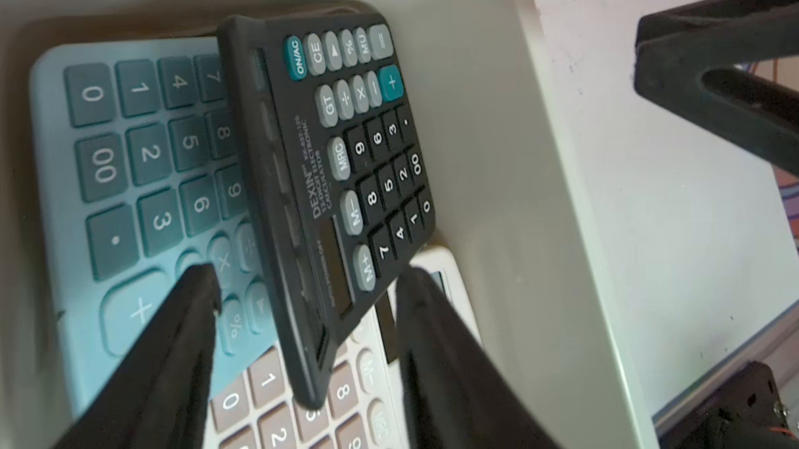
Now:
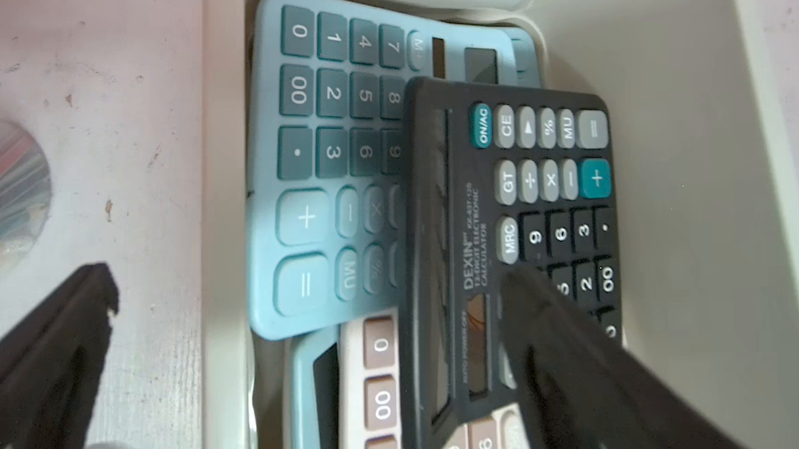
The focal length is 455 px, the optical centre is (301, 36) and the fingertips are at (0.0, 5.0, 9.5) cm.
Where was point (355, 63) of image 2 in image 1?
[171, 109]
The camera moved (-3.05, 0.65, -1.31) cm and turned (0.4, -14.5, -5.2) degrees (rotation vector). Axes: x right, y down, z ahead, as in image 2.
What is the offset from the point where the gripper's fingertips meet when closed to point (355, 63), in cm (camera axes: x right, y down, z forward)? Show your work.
Match in image 1: (171, 109)
Lens distortion: small
With the camera's turn undone = (171, 109) rotated by (-0.4, 14.5, 5.2) degrees = (283, 103)
Disparity in x = 283 − 355 = -72 px
Pixels from centre = 283 − 301 = -18 px
Depth = (focal length × move right − pixels from centre × move ahead) ÷ disparity = (455 × (-3.05) − (-18) × (-1.31)) ÷ (-72) = (-1387.75 − 23.58) ÷ (-72) = -1411.33 ÷ (-72) = 19.6 cm
Right of the camera = (x − centre x) × depth ÷ focal length = (355 − 301) × 19.6 ÷ 455 = 2.3 cm
Down from the camera = (y − centre y) × depth ÷ focal length = (63 − 36) × 19.6 ÷ 455 = 1.2 cm
Offset = (right, down, depth) − fingertips = (2.3, 1.2, 19.6) − (0.0, 5.0, 9.5) = (2.3, -3.8, 10.1) cm
Would closing now pinch that exact spot? no
